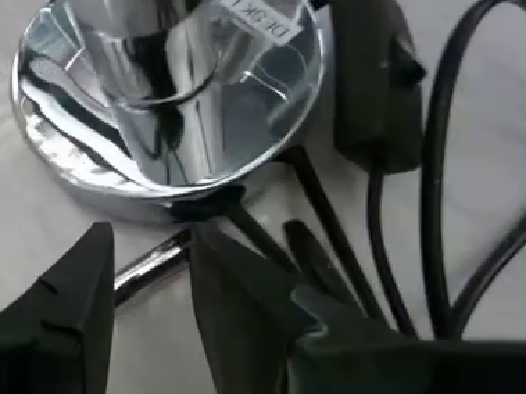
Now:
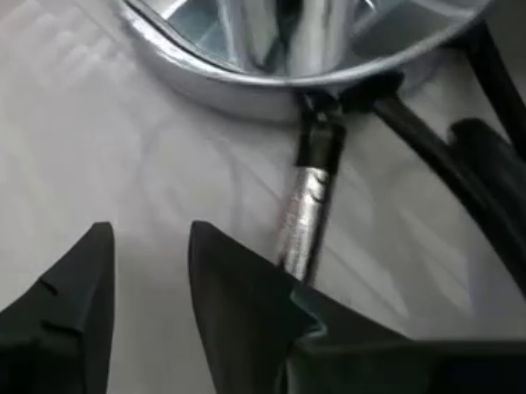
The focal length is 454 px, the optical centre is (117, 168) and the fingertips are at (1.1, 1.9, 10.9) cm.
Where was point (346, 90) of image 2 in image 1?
[205, 197]
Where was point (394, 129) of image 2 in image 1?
[240, 228]
